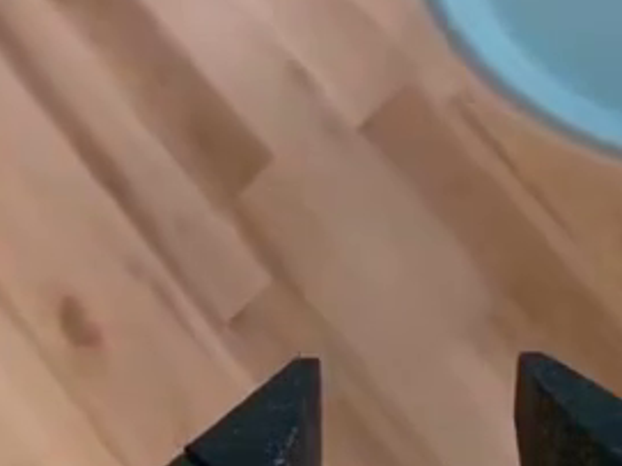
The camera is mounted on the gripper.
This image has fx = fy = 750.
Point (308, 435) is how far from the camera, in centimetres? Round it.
8

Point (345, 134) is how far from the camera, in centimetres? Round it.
40

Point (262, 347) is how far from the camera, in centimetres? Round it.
41

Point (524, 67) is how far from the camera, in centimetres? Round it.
21

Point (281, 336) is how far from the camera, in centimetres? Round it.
41

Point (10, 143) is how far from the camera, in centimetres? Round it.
46

